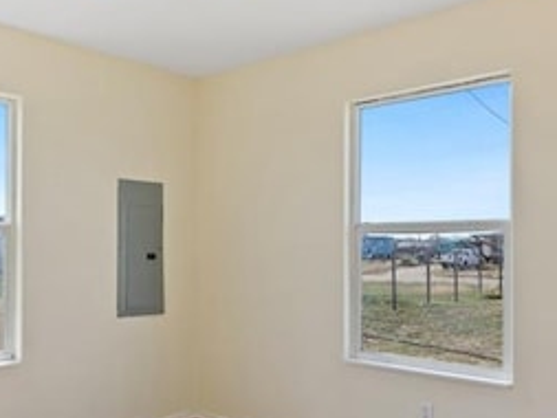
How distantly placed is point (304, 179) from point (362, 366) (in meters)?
1.23

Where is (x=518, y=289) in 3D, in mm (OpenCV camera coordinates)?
(1167, 410, 3286)

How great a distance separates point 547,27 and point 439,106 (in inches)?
26.1

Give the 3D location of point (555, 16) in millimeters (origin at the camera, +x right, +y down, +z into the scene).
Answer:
(1297, -916, 3242)

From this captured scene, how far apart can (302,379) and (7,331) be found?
190 centimetres

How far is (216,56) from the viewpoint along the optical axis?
13.9 ft

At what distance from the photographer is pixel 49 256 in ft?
12.0

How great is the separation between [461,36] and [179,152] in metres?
2.09

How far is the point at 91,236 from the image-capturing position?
3930mm

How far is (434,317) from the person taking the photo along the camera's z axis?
3.65 m

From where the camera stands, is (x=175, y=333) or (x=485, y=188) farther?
(x=175, y=333)

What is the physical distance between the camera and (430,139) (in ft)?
12.3

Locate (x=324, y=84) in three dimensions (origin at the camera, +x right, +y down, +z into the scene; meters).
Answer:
(0.26, -0.79, 4.06)

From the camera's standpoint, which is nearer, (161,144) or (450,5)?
(450,5)

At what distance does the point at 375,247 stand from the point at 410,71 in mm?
1050

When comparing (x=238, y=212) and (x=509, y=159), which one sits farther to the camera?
(x=238, y=212)

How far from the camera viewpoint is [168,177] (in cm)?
452

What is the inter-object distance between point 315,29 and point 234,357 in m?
2.29

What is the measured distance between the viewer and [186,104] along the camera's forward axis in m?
4.69

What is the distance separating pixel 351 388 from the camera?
382 cm

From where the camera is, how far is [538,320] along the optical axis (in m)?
3.22
